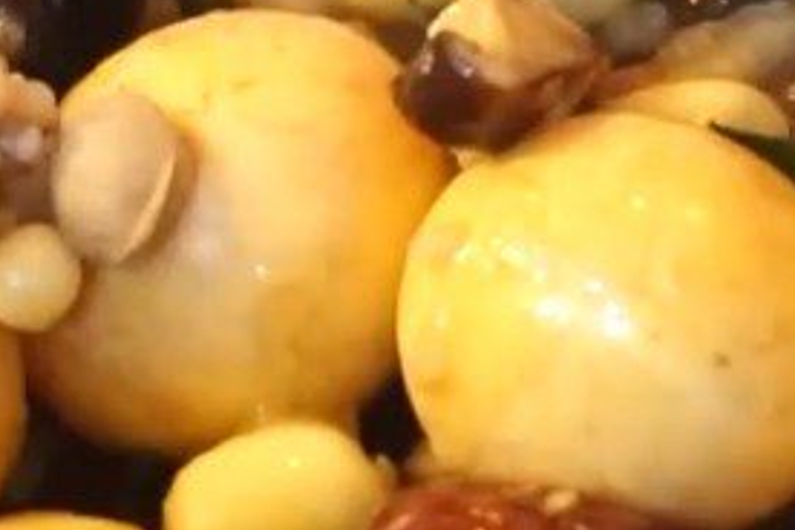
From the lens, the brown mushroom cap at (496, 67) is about 331 millimeters away.
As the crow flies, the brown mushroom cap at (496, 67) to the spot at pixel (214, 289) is 25 millimeters.
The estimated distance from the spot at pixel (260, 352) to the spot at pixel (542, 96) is 26 millimeters.
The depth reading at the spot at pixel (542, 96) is 334 millimeters.
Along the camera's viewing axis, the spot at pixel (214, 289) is 332 millimeters out.
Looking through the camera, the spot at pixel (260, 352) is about 332 millimeters away.
